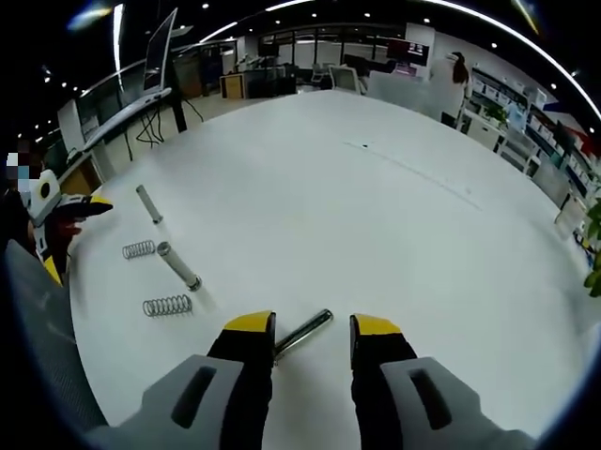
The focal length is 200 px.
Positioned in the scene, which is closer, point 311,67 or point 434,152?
point 434,152

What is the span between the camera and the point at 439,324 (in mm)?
136

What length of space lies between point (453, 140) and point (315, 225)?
619mm

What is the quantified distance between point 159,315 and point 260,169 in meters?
0.242

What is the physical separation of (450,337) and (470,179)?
13.90 inches

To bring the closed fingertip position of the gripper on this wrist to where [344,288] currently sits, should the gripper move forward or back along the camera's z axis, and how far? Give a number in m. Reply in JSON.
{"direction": "forward", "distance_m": 0.040}

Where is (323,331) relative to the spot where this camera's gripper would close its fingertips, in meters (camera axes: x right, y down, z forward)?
(0.008, 0.019, 0.014)

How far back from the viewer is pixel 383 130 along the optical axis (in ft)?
1.430

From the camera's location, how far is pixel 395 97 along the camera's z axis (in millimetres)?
836

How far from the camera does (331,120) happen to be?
0.461 meters

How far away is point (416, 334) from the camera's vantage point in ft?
0.438

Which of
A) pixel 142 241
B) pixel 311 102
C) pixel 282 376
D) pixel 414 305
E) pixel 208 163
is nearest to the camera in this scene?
pixel 282 376

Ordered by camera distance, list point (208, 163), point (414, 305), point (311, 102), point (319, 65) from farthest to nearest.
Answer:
point (319, 65) > point (311, 102) > point (208, 163) > point (414, 305)

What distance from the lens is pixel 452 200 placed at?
0.256 m

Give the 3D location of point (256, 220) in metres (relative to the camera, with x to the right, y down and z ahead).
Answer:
(-0.058, -0.009, 0.217)

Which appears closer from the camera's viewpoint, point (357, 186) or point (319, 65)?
point (357, 186)

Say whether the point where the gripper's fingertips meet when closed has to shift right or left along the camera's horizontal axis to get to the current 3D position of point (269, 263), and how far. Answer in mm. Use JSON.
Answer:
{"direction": "left", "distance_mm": 41}

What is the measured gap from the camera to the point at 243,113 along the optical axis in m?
0.523

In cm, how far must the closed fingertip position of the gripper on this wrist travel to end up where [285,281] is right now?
5.2

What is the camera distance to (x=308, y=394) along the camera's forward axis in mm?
105

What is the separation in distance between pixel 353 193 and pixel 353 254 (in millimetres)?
97

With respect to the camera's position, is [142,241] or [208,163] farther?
[208,163]

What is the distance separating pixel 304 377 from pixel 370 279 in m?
0.102

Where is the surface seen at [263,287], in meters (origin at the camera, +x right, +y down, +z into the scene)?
(-0.039, 0.051, 0.164)

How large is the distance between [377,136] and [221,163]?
13.33 inches

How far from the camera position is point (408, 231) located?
0.692 feet

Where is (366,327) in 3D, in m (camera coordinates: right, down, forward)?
(0.030, 0.051, 0.090)
